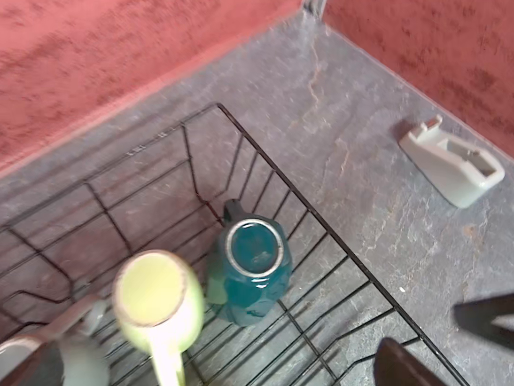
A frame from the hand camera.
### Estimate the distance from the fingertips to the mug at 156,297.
About 0.16 m straight-line.

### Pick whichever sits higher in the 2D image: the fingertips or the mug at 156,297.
In the 2D image, the mug at 156,297 appears higher than the fingertips.

